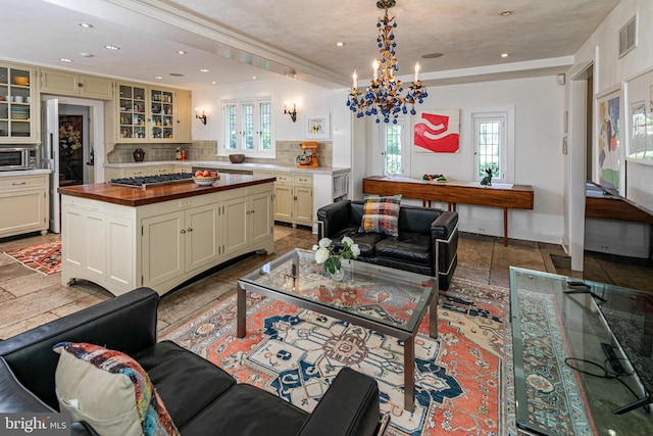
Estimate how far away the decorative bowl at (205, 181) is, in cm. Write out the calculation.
Opposite edges: (192, 180), (218, 179)
Physical span ≈ 27.7 cm
Apparent span = sqrt((218 - 192)^2 + (180 - 179)^2) = 26 px
Focal length ≈ 370 px
Depth = focal length * physical span / apparent span = 370 * 27.7 / 26 = 394.2 cm
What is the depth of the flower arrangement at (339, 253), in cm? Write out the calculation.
Opposite edges: (314, 253), (360, 253)
Physical span ≈ 34.8 cm
Apparent span = 360 - 314 = 46 px
Depth = focal length * physical span / apparent span = 370 * 34.8 / 46 = 279.9 cm
